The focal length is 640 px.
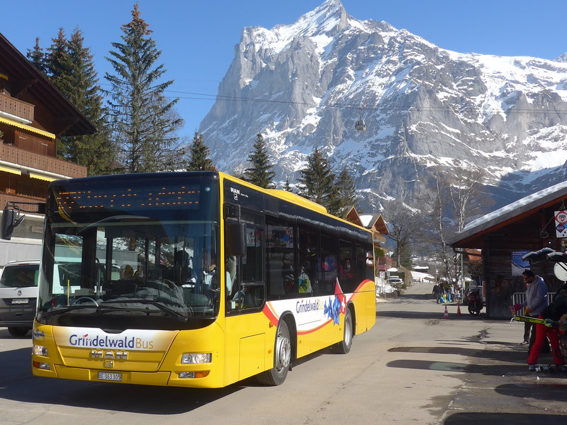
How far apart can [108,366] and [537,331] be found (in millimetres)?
7263

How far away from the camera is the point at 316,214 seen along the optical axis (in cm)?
1149

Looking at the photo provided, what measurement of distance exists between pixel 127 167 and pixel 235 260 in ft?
128

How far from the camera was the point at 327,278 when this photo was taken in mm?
11794

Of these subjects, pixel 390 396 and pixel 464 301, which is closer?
pixel 390 396

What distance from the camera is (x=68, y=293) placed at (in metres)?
7.63

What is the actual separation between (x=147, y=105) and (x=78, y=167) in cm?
872

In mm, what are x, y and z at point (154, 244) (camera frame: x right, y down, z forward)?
(-1490, 370, 7304)

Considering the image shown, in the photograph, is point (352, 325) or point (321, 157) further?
point (321, 157)

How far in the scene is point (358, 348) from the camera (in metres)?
14.9

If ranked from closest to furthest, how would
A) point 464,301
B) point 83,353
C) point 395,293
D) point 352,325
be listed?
point 83,353 < point 352,325 < point 464,301 < point 395,293

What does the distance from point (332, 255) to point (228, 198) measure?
192 inches

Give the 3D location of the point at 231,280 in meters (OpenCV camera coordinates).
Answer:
(-0.62, 0.81, 7.57)

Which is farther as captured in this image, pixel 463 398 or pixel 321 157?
pixel 321 157

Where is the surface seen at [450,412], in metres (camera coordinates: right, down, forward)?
(1.95, 2.34, 7.58)

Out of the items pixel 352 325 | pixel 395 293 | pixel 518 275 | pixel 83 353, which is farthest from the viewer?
pixel 395 293

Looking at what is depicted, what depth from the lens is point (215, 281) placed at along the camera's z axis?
725cm

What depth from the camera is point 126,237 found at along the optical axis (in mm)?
7559

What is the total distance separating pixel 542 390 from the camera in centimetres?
923

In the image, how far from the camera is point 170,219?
7433mm

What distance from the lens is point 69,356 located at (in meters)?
7.41

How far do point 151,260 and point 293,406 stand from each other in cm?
254

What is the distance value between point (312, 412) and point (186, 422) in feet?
4.94
